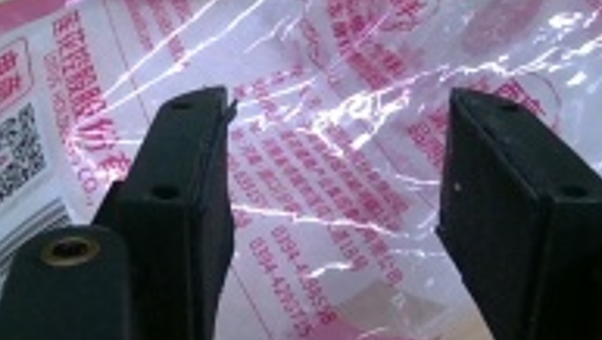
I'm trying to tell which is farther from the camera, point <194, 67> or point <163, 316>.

point <194, 67>

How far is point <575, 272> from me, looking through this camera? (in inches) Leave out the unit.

3.1

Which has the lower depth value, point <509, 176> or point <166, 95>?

point <509, 176>

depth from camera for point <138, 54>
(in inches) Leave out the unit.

6.1

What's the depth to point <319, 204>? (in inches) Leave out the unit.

5.7

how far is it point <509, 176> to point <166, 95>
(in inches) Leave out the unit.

3.5

